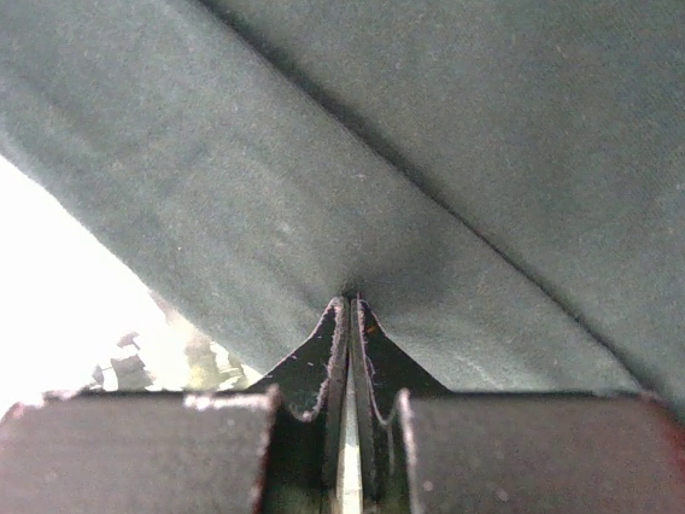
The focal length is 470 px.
Operator: I need to know: is the point at (46, 185) over 10 cm from the camera?
Robot: yep
Operator: Would you say the point at (345, 272) is behind the point at (382, 65), depth-wise, from the camera's view?
Robot: yep
Operator: How much greater is the camera distance to the point at (226, 1) than to the point at (516, 39)? Report lengths in cm.
Robot: It's 2.1 cm farther away.
Operator: What distance is the point at (396, 95) from the camera at? Report lengths in cm.
Robot: I'd say 12.1 cm.
Operator: Tell me the distance from the camera to the point at (622, 122). Report lengths in cm.
Robot: Its depth is about 10.6 cm.
